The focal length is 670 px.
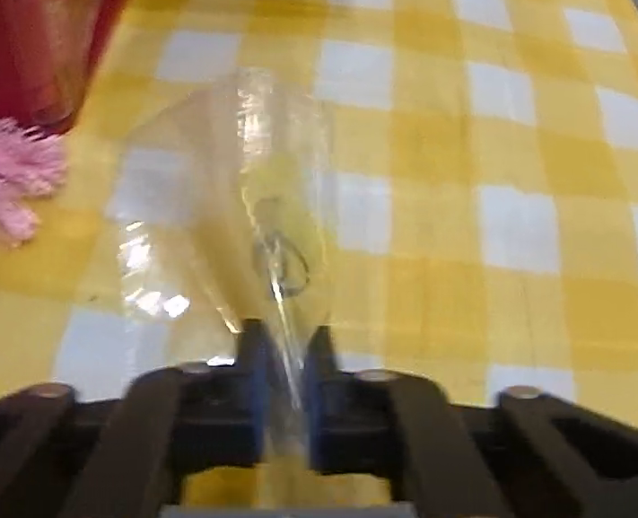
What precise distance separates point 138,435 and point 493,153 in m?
0.172

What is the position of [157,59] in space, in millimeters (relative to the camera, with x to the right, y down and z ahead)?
(-58, -71, 230)

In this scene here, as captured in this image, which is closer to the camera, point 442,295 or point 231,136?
point 231,136

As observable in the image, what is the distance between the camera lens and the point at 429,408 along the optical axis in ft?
0.297

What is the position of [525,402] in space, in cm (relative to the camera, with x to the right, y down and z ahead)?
(2.9, 2.1, 9.1)

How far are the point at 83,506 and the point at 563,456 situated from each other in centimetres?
5.4

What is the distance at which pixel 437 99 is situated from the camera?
232 mm

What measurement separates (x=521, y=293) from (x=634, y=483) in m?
0.126

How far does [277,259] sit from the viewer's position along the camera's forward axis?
0.139m

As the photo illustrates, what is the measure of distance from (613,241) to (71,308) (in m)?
0.165

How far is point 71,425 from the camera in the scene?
0.277 ft

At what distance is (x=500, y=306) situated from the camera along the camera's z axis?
0.606 feet

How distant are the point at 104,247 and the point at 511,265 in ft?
0.385

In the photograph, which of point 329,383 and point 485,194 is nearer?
point 329,383

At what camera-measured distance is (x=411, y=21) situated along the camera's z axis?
0.258m

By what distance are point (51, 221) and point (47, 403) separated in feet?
0.370

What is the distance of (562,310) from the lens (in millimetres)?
186

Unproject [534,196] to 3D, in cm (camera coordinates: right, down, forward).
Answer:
(7.0, -1.9, 21.0)

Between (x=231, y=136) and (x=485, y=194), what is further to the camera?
(x=485, y=194)

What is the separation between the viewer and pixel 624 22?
0.283 metres

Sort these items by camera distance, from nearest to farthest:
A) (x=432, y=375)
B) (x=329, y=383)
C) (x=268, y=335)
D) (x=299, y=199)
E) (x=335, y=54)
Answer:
1. (x=329, y=383)
2. (x=268, y=335)
3. (x=299, y=199)
4. (x=432, y=375)
5. (x=335, y=54)

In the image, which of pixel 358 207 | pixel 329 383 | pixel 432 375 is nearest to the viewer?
pixel 329 383

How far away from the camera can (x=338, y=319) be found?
0.178 meters
